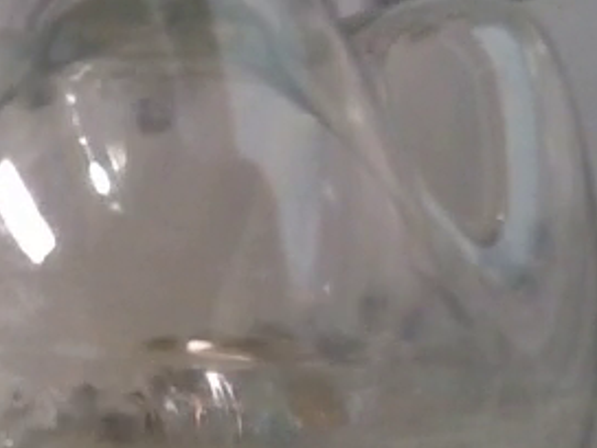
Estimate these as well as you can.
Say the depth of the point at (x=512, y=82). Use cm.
22.6 cm
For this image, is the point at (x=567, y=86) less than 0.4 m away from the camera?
yep
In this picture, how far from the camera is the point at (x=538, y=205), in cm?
25.1 cm
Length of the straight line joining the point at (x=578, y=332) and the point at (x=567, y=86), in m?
0.083 m
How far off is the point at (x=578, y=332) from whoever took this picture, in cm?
28.1 cm
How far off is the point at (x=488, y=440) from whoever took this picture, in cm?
27.6 cm
